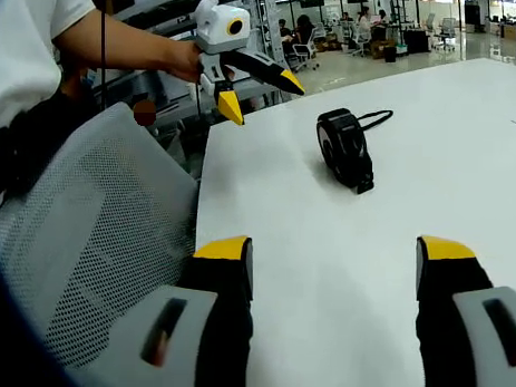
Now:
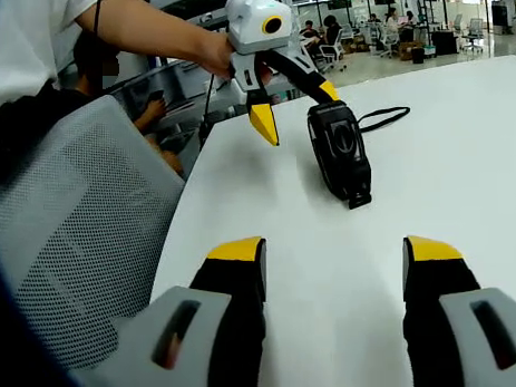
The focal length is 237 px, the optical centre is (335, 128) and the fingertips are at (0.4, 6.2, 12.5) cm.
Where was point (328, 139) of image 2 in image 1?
[340, 141]
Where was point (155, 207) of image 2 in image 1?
[174, 211]
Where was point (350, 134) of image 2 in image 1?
[357, 136]
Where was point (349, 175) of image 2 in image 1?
[356, 168]
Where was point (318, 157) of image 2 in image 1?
[326, 155]
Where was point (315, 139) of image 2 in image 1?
[327, 141]
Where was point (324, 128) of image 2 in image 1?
[337, 132]
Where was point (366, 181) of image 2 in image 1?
[368, 172]
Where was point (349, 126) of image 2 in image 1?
[356, 130]
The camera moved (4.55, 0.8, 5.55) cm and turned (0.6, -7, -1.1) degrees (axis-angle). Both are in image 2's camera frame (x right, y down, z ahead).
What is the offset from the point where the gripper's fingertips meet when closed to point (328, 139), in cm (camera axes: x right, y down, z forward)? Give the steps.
Same point in image 1: (340, 141)
Lens distortion: small
With the camera's turn undone = (340, 141) rotated by (-0.6, 7, 1.1) degrees = (369, 144)
Disparity in x = 369 - 328 = 41 px
Pixels from centre = 369 - 335 = 34 px
Depth = (focal length * move right - pixels from centre * move ahead) / disparity = (237 * 4.55 - 34 * 5.55) / 41 = (1078.35 - 188.7) / 41 = 889.65 / 41 = 21.7 cm
Right of the camera = (x - centre x) * depth / focal length = (328 - 335) * 21.7 / 237 = -0.6 cm
Down from the camera = (y - centre y) * depth / focal length = (139 - 128) * 21.7 / 237 = 1.0 cm
From the fingertips = (right, down, depth) - fingertips = (-0.6, 1.0, 21.7) - (0.4, 6.2, 12.5) = (-1.0, -5.2, 9.2) cm
Would the fingertips close on that exact spot? no
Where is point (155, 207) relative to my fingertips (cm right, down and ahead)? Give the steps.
Same point in image 1: (174, 211)
Lens distortion: too large to triangulate
Estimated depth ~ 23.2 cm
Right of the camera ~ -23.8 cm
Down from the camera ~ 10.4 cm
From the fingertips = (right, down, depth) - fingertips = (-23.8, 10.4, 23.2) - (0.4, 6.2, 12.5) = (-24.2, 4.2, 10.7) cm
Would the fingertips close on that exact spot? no
